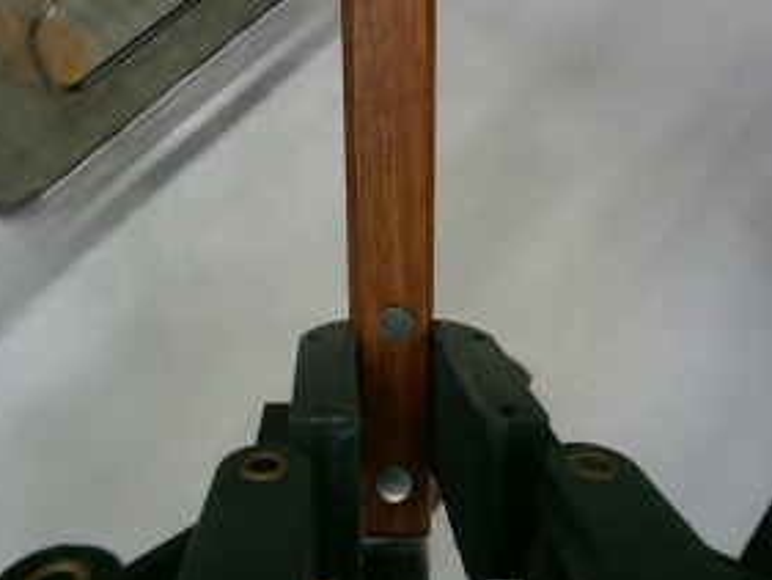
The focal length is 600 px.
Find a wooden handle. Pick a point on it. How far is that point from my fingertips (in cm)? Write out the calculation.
Where the fingertips would meet: pixel (397, 364), depth: about 11.2 cm
Wooden handle: pixel (396, 213), depth: about 9.0 cm
Ahead = object depth - fingertip depth = 9.0 - 11.2 = -2.2 cm
Right of the fingertips: about -0.2 cm
Down from the fingertips: about -2.4 cm
Total distance = sqrt(ahead^2 + right^2 + down^2) = sqrt((-2.2)^2 + (-0.2)^2 + (-2.4)^2) = 3.3 cm
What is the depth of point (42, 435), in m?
0.174
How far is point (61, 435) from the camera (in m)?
0.174
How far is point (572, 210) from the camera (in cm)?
21.9
